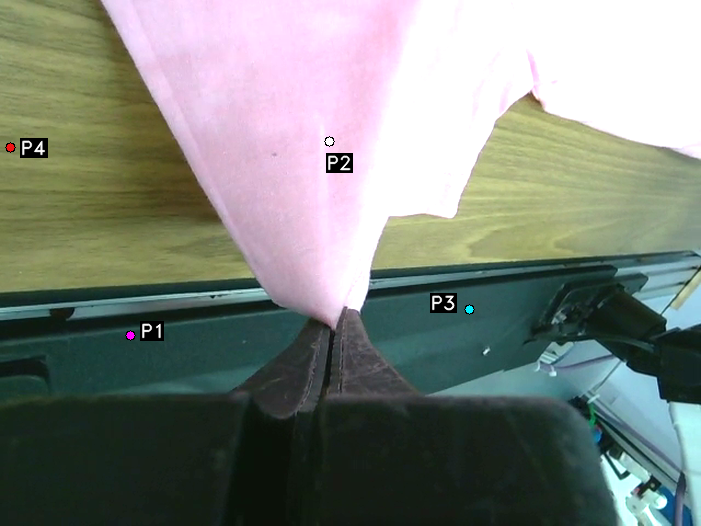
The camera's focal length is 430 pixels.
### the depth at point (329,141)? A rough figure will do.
0.16 m

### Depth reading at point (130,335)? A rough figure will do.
0.18 m

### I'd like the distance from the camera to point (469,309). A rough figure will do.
0.33 m

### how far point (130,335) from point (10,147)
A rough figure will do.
0.09 m

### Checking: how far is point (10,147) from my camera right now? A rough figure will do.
0.12 m

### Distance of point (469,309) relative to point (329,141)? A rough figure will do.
0.22 m

